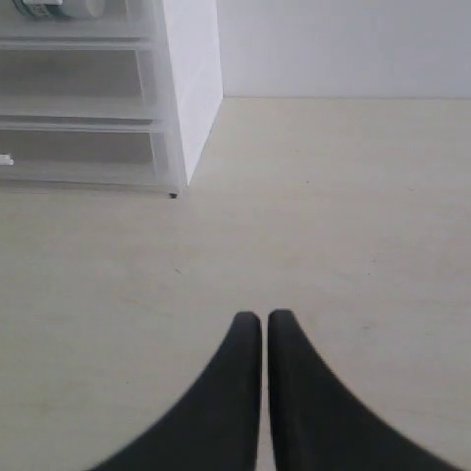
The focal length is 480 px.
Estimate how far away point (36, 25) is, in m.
0.398
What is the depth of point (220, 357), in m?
0.092
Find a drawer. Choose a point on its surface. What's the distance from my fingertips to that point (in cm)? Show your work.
Where the fingertips would meet: at (263, 342), depth ~ 12.0 cm
Drawer: at (73, 83), depth ~ 42.4 cm
Ahead = object depth - fingertip depth = 42.4 - 12.0 = 30.4 cm
Right of the fingertips ~ -16.7 cm
Down from the fingertips ~ -14.5 cm
Straight-line distance = sqrt(ahead**2 + right**2 + down**2) = sqrt(30.4**2 + (-16.7)**2 + (-14.5)**2) = 37.6 cm
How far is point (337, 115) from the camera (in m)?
0.618
